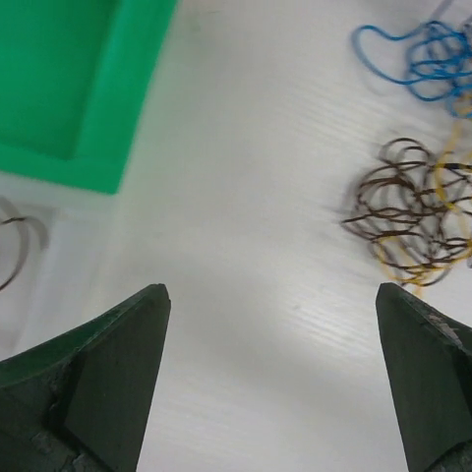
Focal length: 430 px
Compute the distance from the fingertips to the green plastic bin at pixel (2, 83). (Unit: cm)
~20.0 centimeters

